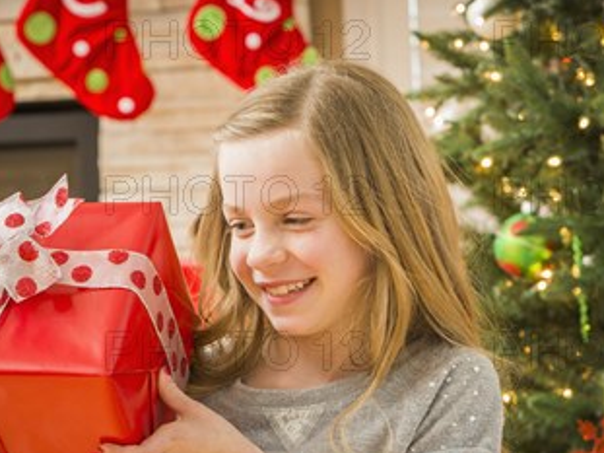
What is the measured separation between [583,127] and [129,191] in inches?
49.2

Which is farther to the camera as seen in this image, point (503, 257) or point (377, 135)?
point (503, 257)

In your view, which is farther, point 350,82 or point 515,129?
point 515,129

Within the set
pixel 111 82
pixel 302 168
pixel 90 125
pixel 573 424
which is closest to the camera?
pixel 302 168

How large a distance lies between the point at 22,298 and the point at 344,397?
31 centimetres

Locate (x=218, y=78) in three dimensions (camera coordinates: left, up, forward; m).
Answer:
(0.20, 0.35, 3.09)

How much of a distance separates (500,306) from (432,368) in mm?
1043

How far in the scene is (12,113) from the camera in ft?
10.6

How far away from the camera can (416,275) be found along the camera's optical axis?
1.22m

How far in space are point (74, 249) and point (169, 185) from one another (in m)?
1.97

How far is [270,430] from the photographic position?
3.94ft

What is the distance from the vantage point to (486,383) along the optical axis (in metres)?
1.18

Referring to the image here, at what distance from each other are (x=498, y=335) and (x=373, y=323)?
822 millimetres

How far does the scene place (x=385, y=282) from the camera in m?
1.22

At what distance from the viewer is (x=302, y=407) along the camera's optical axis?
1202 millimetres

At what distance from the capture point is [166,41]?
312 cm

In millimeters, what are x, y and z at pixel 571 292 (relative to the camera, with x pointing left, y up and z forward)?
(-459, -112, 2198)

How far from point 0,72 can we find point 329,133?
66.8 inches

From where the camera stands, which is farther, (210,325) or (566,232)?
(566,232)

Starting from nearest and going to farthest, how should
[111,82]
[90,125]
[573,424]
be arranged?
[573,424] → [111,82] → [90,125]

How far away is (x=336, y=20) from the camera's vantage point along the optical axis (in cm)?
316

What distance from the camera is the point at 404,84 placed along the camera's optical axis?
10.2 feet

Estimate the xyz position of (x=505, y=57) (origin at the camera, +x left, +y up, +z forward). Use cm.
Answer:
(-36, 30, 227)
